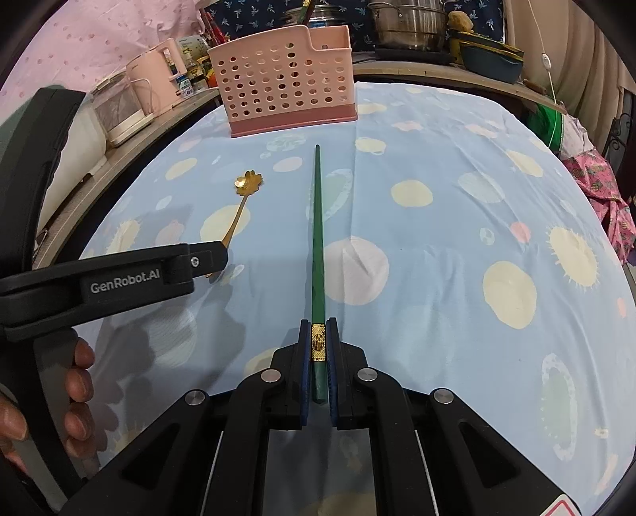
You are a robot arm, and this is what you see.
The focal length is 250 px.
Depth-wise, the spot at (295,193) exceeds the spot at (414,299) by 2.8 inches.
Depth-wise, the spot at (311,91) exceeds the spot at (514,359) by 6.4 inches.
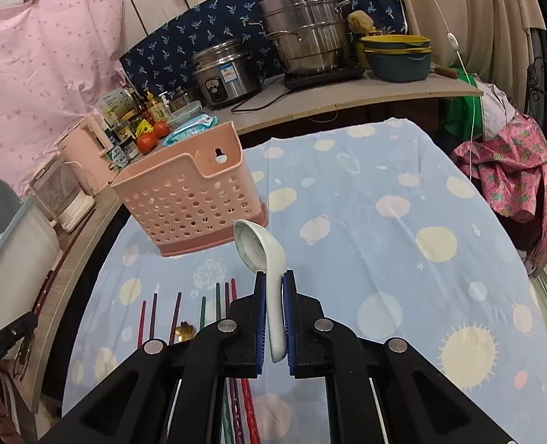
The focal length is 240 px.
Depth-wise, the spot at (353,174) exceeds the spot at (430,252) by 5.4 inches.
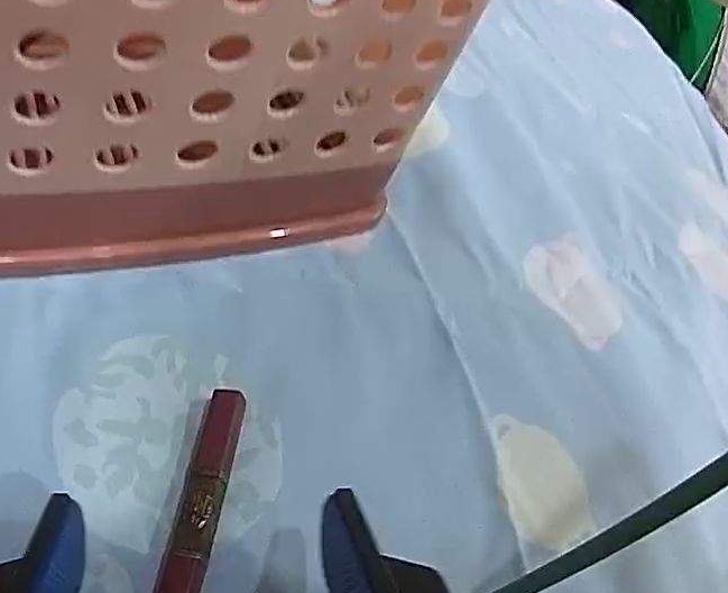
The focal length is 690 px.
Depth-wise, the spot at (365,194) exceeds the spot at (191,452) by 2.2 inches.
